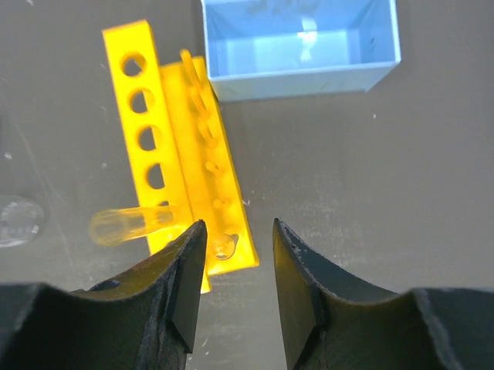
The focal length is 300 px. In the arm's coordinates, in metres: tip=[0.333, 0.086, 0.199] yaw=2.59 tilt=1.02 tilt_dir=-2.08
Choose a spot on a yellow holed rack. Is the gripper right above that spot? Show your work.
Yellow holed rack: pixel (191, 153)
Where the gripper would land: (251, 230)
Error right in the picture ≈ -0.062 m
Error up in the picture ≈ 0.077 m
Picture right, in the arm's axes = (cos(yaw), sin(yaw)) = (cos(2.59), sin(2.59)) = (-0.852, 0.524)
Picture up, in the arm's axes = (-sin(yaw), cos(yaw)) = (-0.524, -0.852)
Move = error right · picture right + error up · picture up = -0.062 · (-0.852, 0.524) + 0.077 · (-0.524, -0.852) = (0.012, -0.098) m
Goal = tip + move = (0.333, 0.086) + (0.012, -0.098) = (0.345, -0.012) m
Distance to move = √(0.012² + (-0.098)²) = 0.099 m
Lined up (within 0.02 m)? 0.099 ≥ 0.02, so no
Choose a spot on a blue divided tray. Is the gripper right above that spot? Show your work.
Blue divided tray: pixel (272, 48)
Where the gripper would land: (251, 230)
Error right in the picture ≈ 0.022 m
Error up in the picture ≈ 0.201 m
Picture right, in the arm's axes = (cos(yaw), sin(yaw)) = (cos(2.59), sin(2.59)) = (-0.852, 0.524)
Picture up, in the arm's axes = (-sin(yaw), cos(yaw)) = (-0.524, -0.852)
Move = error right · picture right + error up · picture up = 0.022 · (-0.852, 0.524) + 0.201 · (-0.524, -0.852) = (-0.124, -0.160) m
Goal = tip + move = (0.333, 0.086) + (-0.124, -0.160) = (0.209, -0.074) m
Distance to move = √((-0.124)² + (-0.160)²) = 0.202 m
Lined up (within 0.02 m)? 0.202 ≥ 0.02, so no
